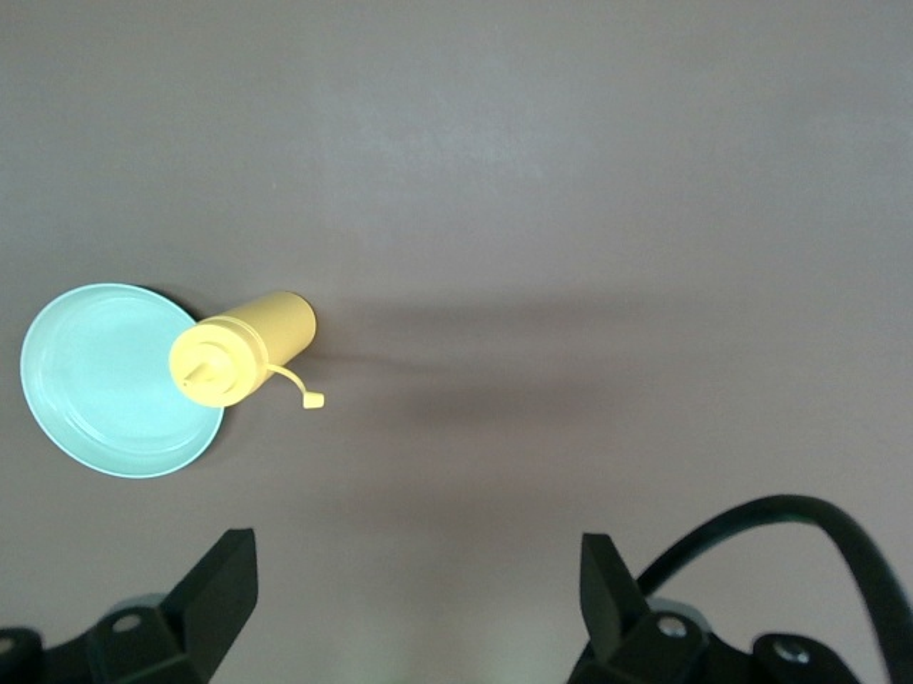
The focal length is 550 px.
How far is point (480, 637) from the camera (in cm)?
62.7
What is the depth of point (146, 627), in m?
0.106
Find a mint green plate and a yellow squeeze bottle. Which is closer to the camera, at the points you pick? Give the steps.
Mint green plate: at (103, 395), depth: about 55.9 cm
Yellow squeeze bottle: at (220, 359), depth: about 37.8 cm
Comparison: 37.8 < 55.9
Closer: yellow squeeze bottle
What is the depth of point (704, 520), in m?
0.592
